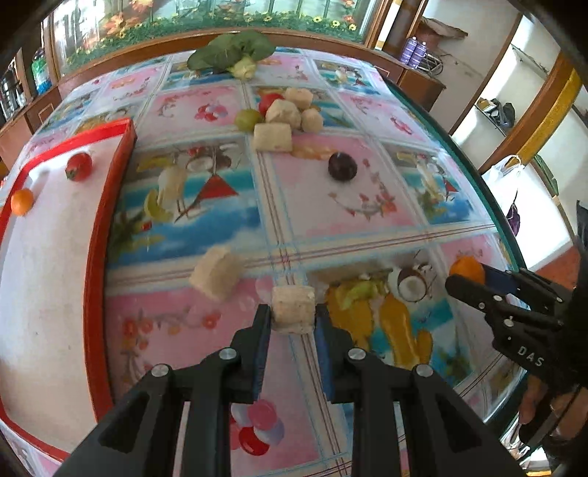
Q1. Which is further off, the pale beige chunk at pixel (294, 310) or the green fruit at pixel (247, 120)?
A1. The green fruit.

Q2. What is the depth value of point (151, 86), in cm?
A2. ~24.4 centimetres.

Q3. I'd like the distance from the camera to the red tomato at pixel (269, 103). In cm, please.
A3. ~19.8 centimetres.

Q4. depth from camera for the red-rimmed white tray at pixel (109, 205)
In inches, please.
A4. ~4.9 inches.

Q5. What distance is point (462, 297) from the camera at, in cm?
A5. ~13.2 centimetres.

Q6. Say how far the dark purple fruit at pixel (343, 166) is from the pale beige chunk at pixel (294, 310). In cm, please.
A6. ~13.2 centimetres.

